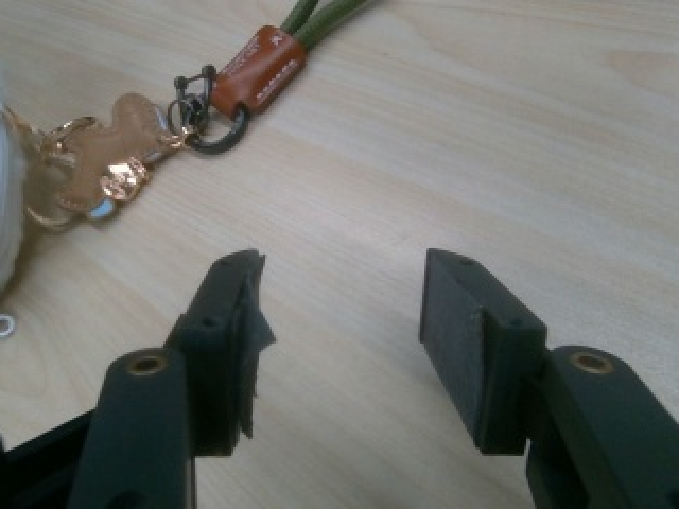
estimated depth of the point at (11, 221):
16.3 centimetres.
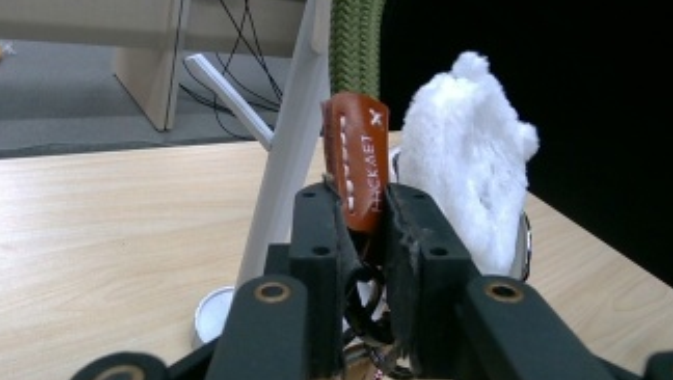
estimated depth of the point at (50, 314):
24.3 centimetres.
